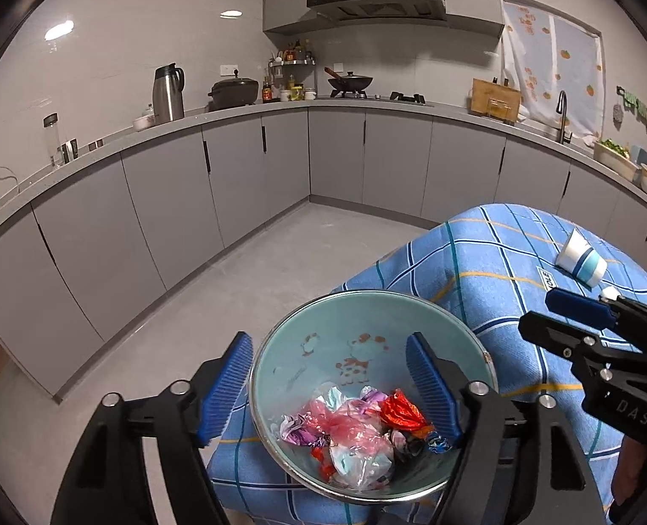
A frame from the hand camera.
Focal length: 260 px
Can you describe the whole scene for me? This is a kitchen with a long run of grey cabinets, a worktop holding pots and other kitchen items, and a pale floor. In front is a table with a blue checked cloth, where a pale green bowl holds shiny, colourful wrapped items. Black robot grippers with blue ridged pads reach in from the edges, and a striped white cup lies on its side on the cloth.
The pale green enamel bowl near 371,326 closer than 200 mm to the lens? no
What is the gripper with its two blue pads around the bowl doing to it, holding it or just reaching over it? Its open jaws are positioned around and over the bowl, and they do not appear to be gripping anything.
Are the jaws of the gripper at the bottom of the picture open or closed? Open, spread wide apart
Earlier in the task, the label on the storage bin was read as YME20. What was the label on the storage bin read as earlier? The storage bin's label was read as YME20.
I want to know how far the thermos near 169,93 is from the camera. 750 mm
